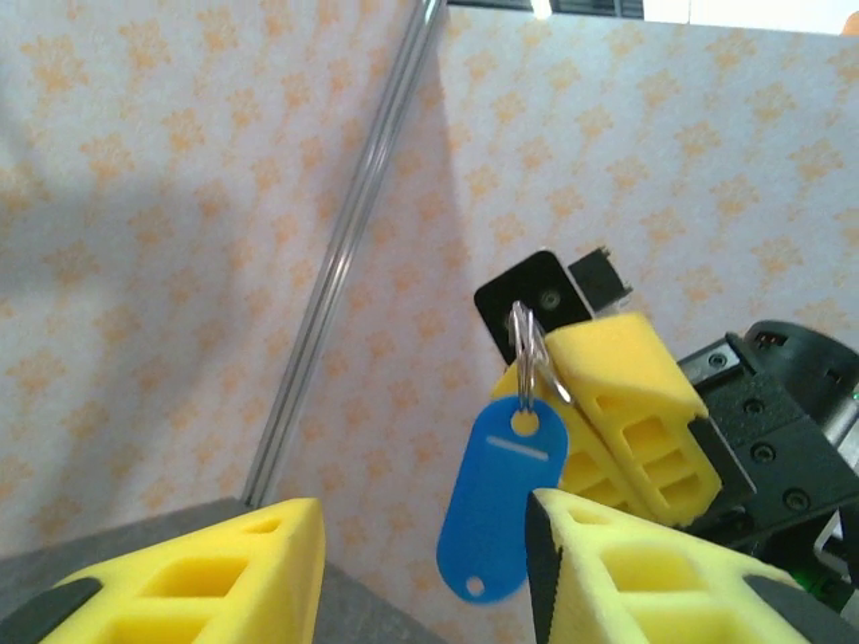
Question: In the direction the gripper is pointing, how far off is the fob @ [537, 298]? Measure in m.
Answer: I'd say 0.135 meters.

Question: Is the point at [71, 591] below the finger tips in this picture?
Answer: Yes.

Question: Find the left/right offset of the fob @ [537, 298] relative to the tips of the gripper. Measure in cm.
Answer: That's 4.5 centimeters right.

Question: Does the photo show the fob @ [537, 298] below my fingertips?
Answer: No.

